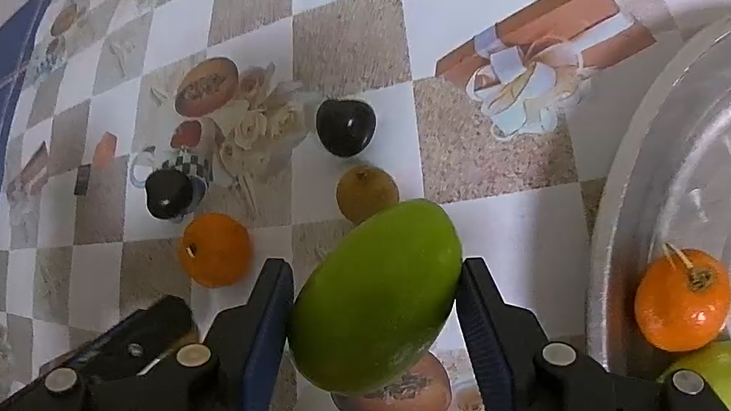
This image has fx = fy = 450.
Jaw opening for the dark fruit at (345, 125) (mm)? To fit around the dark fruit at (345, 125), the fingers should spread 26 millimeters.
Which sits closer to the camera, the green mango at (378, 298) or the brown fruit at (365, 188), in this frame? The nearer to the camera, of the green mango at (378, 298) and the brown fruit at (365, 188), is the green mango.
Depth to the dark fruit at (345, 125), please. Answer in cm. Measured from the camera, the dark fruit at (345, 125) is 19.7 centimeters away.
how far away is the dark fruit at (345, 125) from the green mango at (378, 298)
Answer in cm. The green mango at (378, 298) and the dark fruit at (345, 125) sit about 10.7 centimeters from each other.
